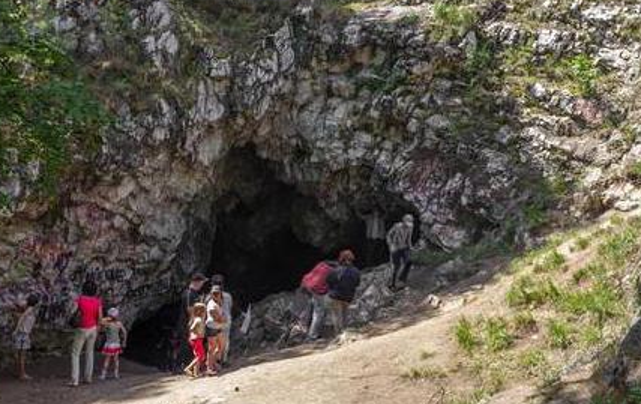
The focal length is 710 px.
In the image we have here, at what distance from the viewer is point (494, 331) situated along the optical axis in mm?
9479

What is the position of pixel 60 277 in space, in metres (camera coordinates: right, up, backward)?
(-5.12, -1.48, -13.67)

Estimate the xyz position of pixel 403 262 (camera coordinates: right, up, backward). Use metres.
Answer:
(1.56, -1.15, -13.86)

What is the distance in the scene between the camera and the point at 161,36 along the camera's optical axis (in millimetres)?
15027

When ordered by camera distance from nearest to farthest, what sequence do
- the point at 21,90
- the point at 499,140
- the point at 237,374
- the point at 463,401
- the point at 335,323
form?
the point at 21,90 < the point at 463,401 < the point at 237,374 < the point at 335,323 < the point at 499,140

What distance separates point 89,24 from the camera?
1459cm

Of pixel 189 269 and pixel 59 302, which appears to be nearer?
pixel 59 302

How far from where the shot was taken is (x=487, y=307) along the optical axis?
34.9 ft

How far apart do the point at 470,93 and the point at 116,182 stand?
7612 mm

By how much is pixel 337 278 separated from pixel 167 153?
16.4ft

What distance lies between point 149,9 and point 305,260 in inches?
316

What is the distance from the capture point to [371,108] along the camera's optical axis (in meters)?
15.9

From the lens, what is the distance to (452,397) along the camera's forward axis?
8.36m

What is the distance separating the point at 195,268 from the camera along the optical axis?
16.8 m

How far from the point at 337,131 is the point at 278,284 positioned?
18.0 feet

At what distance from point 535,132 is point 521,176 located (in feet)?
3.25

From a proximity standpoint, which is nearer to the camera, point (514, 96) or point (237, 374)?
point (237, 374)

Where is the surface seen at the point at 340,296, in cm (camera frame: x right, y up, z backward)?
(32, -160, -1214)

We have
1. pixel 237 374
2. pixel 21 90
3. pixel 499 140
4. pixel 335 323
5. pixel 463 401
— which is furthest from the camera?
pixel 499 140

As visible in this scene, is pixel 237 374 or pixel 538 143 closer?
pixel 237 374

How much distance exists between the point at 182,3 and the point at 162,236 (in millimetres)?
5511

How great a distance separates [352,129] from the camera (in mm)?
16041

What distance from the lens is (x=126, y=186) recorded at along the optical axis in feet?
47.1
